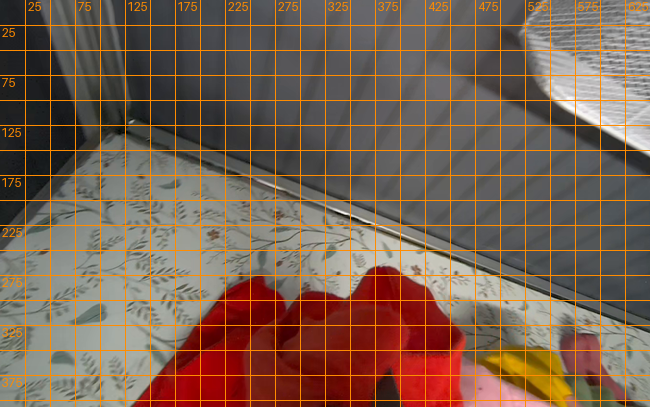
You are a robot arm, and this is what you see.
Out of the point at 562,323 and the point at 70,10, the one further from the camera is the point at 562,323.
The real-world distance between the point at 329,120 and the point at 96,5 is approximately 0.293 meters.
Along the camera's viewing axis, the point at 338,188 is 0.560 meters out.
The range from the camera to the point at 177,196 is 0.470 meters.
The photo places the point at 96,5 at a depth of 0.379 meters.
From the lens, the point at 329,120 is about 0.444 meters away.
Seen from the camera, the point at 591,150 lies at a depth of 0.378 meters.
